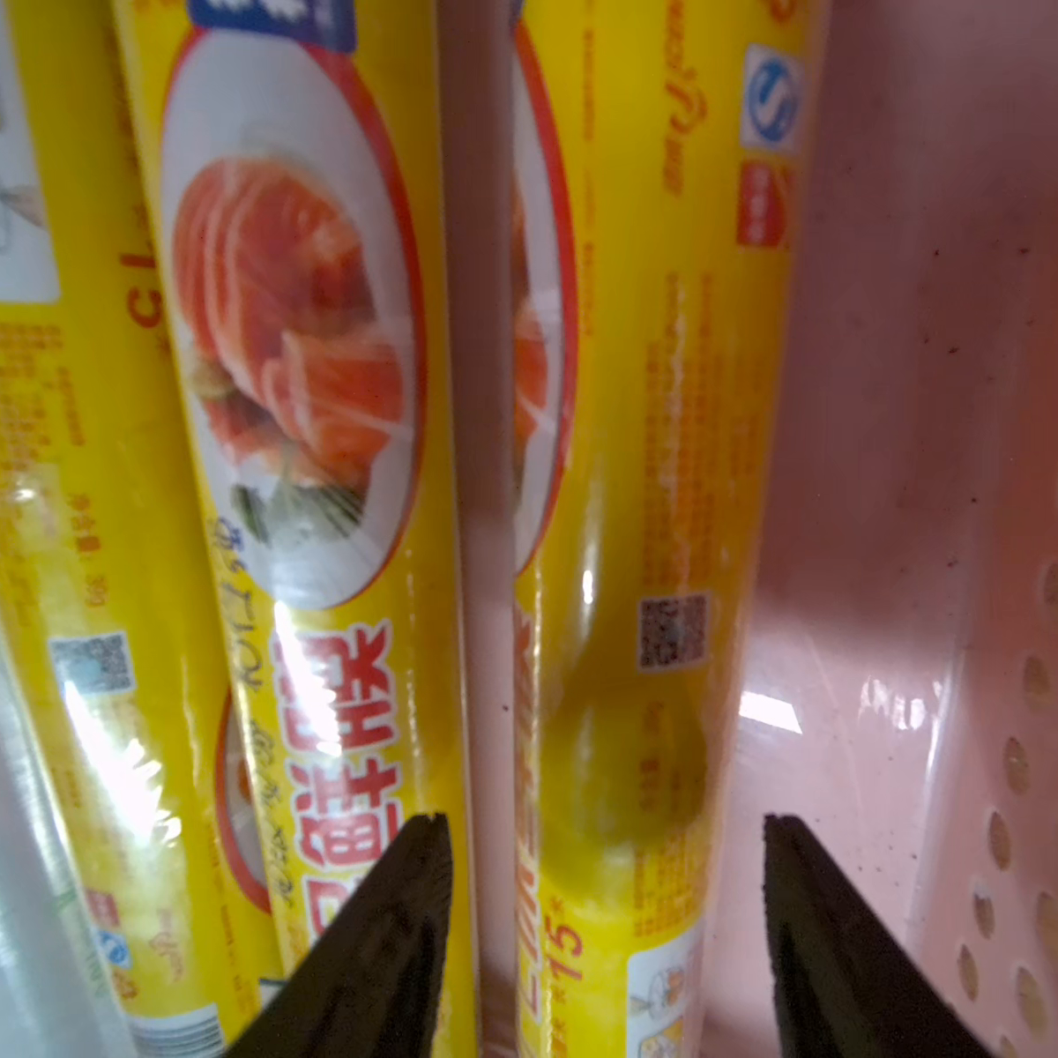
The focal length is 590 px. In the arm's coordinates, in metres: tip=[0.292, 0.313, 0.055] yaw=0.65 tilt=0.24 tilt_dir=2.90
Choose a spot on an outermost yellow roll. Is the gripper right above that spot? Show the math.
Outermost yellow roll: at (614, 411)
Where the gripper would land: (623, 858)
Offset right in the image: about -0.001 m
Offset up in the image: about 0.067 m
Image right, in the arm's axes = (cos(yaw), sin(yaw)) = (cos(0.65), sin(0.65)) = (0.796, 0.605)
Image up, in the arm's axes = (-sin(yaw), cos(yaw)) = (-0.605, 0.796)
Move = offset right * image right + offset up * image up = -0.001 * (0.796, 0.605) + 0.067 * (-0.605, 0.796) = (-0.041, 0.053) m
Goal = tip + move = (0.292, 0.313) + (-0.041, 0.053) = (0.251, 0.366) m
Length of the move = sqrt((-0.041)^2 + 0.053^2) = 0.067 m
Lined up (within 0.02 m)? 0.067 >= 0.02, so no
